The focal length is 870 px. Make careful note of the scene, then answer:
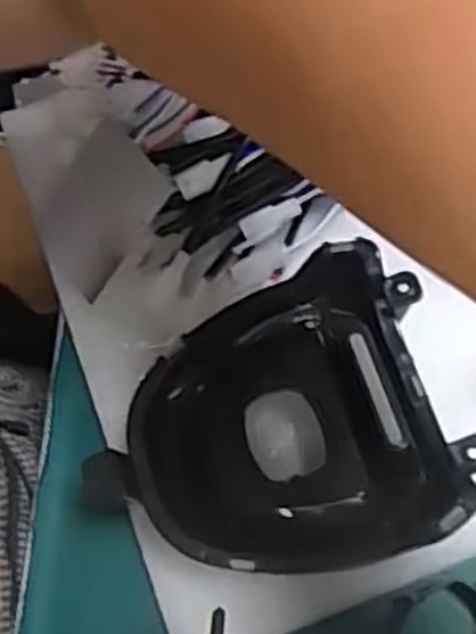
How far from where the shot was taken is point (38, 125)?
0.464 meters

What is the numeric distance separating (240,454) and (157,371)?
0.168ft

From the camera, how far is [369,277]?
1.244 ft

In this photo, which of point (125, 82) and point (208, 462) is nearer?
point (208, 462)

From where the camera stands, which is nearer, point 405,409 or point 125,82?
point 405,409

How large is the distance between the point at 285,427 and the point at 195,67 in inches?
8.75

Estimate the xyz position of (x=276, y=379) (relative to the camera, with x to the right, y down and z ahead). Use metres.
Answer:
(0.017, 0.028, 0.381)

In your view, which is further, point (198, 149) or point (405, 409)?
point (198, 149)

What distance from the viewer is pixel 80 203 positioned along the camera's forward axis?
43.1 centimetres

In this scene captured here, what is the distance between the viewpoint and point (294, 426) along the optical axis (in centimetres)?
40.8

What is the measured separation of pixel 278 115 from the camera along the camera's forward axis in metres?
0.205

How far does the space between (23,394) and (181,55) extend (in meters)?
0.319

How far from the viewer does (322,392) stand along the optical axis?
1.236 ft

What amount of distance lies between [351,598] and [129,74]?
0.866 feet

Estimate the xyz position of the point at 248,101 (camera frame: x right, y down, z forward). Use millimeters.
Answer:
(3, -50, 211)

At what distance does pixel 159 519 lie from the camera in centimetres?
35.4

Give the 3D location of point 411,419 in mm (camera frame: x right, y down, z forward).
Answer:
(75, 44, 365)

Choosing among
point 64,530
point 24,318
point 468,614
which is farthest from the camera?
point 24,318

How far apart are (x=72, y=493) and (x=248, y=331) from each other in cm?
11.3

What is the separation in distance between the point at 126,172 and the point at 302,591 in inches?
8.21

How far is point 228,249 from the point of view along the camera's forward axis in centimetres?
42.7

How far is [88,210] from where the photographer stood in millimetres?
428

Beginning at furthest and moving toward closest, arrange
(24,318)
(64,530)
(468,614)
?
(24,318)
(64,530)
(468,614)
